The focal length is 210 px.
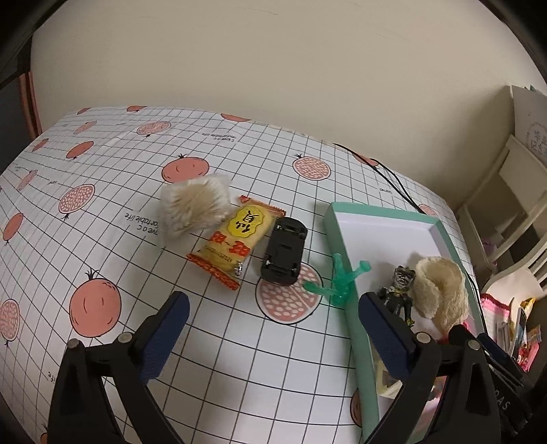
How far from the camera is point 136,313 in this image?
5.98 inches

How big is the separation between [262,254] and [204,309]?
81 mm

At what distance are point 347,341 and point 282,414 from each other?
93mm

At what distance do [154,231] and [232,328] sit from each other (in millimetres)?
134

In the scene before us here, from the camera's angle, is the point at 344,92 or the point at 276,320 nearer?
the point at 276,320

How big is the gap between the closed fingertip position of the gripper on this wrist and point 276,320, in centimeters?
6.3

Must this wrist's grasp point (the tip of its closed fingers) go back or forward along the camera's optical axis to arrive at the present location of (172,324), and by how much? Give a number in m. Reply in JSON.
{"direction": "back", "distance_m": 0.047}

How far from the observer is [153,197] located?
23.4 centimetres

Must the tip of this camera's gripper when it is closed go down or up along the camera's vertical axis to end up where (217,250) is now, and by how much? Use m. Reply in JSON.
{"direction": "up", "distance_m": 0.021}

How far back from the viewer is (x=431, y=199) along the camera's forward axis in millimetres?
378

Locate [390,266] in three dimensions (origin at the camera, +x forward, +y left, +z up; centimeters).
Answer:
(23.6, -15.0, -4.0)

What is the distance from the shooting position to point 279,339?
0.551 feet

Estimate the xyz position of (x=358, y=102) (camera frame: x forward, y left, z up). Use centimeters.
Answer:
(35.7, -18.3, 28.4)

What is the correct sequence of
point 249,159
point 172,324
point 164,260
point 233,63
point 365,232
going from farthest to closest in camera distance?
point 233,63
point 249,159
point 365,232
point 164,260
point 172,324

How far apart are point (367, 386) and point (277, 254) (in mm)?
148

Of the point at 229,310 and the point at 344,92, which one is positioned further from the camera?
the point at 344,92

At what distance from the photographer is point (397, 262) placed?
243 mm

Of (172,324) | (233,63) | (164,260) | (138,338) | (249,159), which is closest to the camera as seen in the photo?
(138,338)

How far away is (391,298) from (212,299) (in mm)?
172

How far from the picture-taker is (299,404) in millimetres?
133

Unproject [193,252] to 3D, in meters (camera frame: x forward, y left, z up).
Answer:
(0.187, 0.074, -0.017)

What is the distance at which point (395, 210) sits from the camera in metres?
0.26

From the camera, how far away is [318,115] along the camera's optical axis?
15.97 inches

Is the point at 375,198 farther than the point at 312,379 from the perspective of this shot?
Yes

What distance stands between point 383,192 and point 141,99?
0.67 metres

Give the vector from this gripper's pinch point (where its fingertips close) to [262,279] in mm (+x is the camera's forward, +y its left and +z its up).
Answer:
(69, 9, -9)

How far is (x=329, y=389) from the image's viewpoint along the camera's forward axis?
0.472ft
